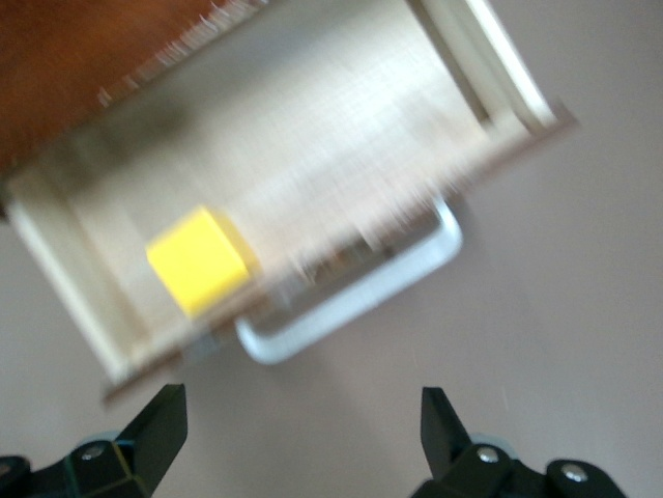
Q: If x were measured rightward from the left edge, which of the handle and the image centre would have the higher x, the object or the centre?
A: The object.
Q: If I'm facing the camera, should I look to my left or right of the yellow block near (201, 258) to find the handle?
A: Left.
